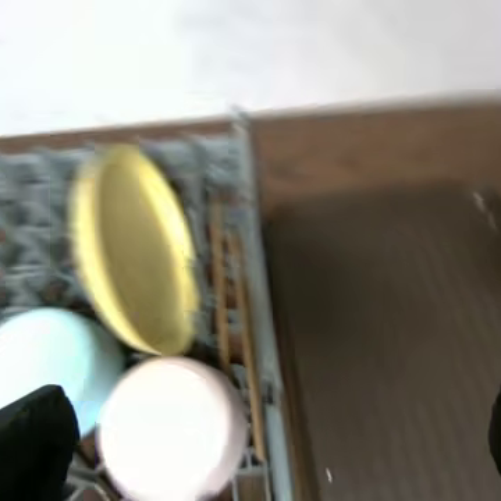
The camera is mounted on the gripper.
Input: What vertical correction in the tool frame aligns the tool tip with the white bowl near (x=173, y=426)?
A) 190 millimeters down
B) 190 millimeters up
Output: A) 190 millimeters down
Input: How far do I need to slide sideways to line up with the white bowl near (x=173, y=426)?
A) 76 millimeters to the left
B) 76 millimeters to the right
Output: A) 76 millimeters to the left
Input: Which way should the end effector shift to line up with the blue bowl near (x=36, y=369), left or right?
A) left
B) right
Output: A) left
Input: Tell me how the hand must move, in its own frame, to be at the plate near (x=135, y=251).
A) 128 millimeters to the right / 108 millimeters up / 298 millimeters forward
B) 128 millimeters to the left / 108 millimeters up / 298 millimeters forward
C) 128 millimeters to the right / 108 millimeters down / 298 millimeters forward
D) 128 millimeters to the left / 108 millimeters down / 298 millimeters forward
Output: D) 128 millimeters to the left / 108 millimeters down / 298 millimeters forward
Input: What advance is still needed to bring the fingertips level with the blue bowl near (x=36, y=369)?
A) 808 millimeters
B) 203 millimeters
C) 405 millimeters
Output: B) 203 millimeters
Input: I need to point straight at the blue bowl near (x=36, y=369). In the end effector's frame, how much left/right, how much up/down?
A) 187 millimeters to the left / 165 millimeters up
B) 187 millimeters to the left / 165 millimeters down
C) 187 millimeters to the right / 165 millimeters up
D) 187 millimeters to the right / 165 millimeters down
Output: B) 187 millimeters to the left / 165 millimeters down
